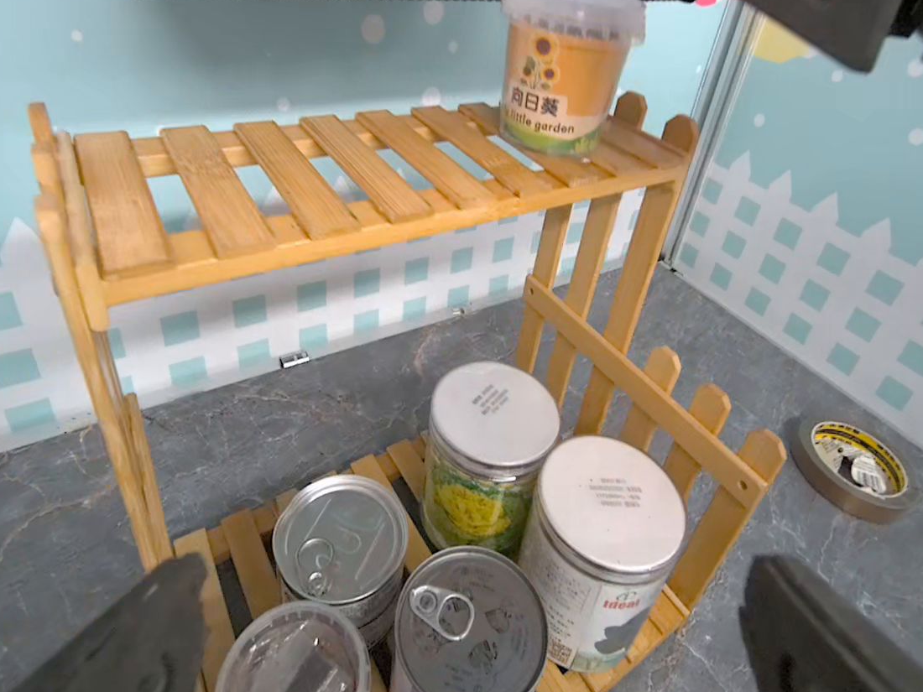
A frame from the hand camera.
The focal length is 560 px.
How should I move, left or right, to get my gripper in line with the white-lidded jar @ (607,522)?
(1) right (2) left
1
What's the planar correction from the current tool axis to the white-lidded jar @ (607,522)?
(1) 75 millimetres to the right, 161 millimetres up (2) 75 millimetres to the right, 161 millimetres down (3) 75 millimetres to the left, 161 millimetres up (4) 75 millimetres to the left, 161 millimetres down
2
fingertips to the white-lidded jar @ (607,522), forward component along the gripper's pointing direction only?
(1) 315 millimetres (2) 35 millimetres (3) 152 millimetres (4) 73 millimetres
3
